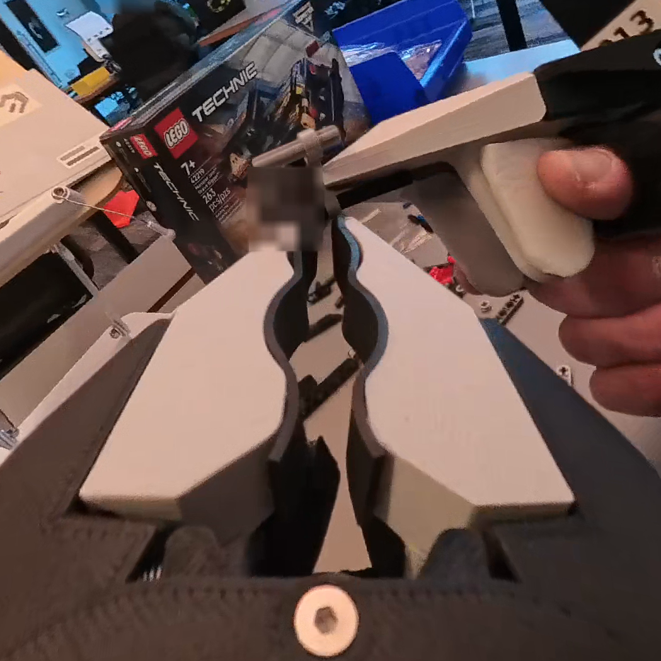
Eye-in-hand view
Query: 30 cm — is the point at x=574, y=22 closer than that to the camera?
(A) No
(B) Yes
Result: B
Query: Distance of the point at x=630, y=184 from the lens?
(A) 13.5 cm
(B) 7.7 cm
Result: A
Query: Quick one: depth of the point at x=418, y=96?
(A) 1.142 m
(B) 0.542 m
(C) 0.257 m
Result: B
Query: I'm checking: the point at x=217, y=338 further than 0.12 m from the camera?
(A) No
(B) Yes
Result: A
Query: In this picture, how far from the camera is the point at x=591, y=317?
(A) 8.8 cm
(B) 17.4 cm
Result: B
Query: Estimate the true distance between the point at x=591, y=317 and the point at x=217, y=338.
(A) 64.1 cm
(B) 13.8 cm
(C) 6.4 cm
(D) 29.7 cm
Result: B
